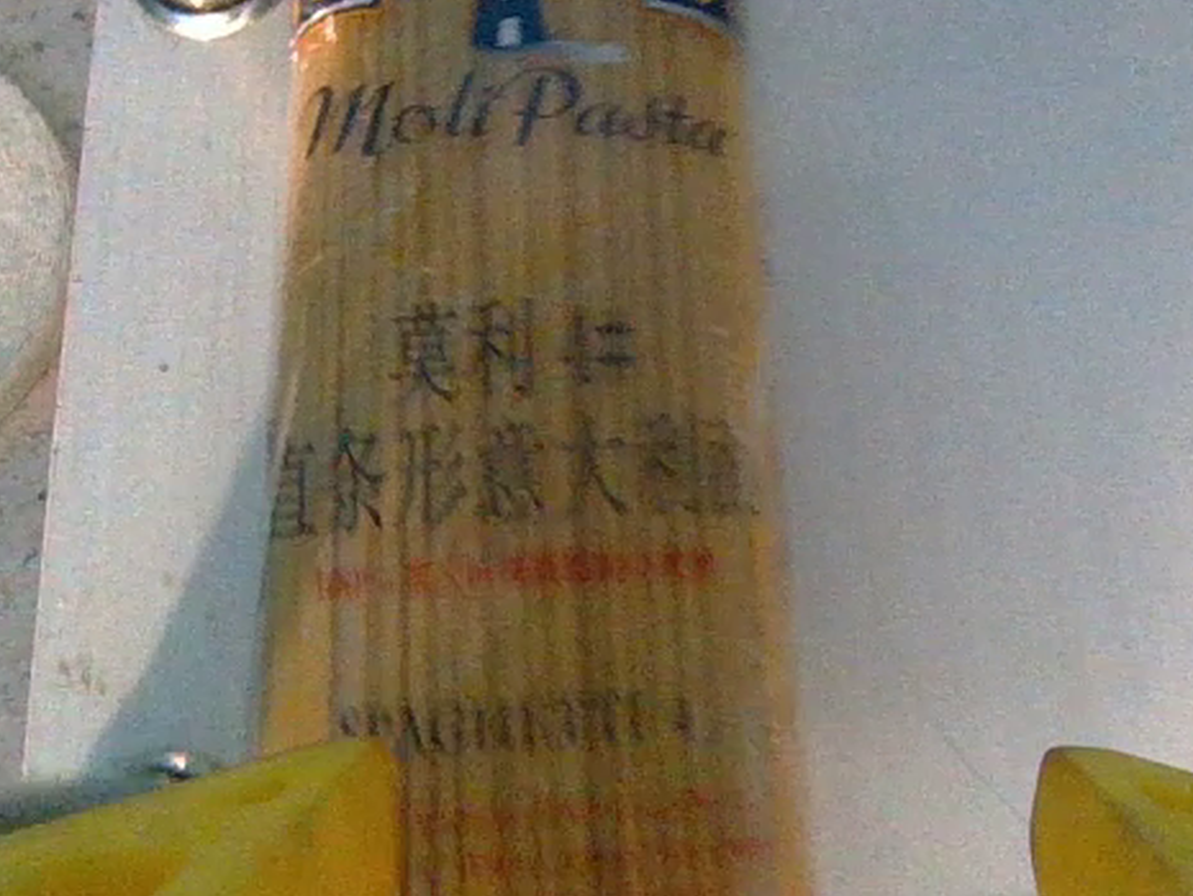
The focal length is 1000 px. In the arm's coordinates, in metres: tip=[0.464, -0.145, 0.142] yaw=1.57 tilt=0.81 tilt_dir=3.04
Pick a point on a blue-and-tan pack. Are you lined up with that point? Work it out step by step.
Blue-and-tan pack: at (519, 460)
Going straight down, the gripper lands at: (681, 793)
Gap right in the image ≈ -0.023 m
Gap up in the image ≈ 0.043 m
Image right, in the arm's axes = (cos(yaw), sin(yaw)) = (cos(1.57), sin(1.57)) = (0.001, 1.000)
Image up, in the arm's axes = (-sin(yaw), cos(yaw)) = (-1.000, 0.001)
Move = gap right · image right + gap up · image up = -0.023 · (0.001, 1.000) + 0.043 · (-1.000, 0.001) = (-0.043, -0.023) m
Target = tip + move = (0.464, -0.145) + (-0.043, -0.023) = (0.421, -0.168) m
Length of the move = √((-0.043)² + (-0.023)²) = 0.049 m
Lined up (within 0.02 m)? 0.049 ≥ 0.02, so no
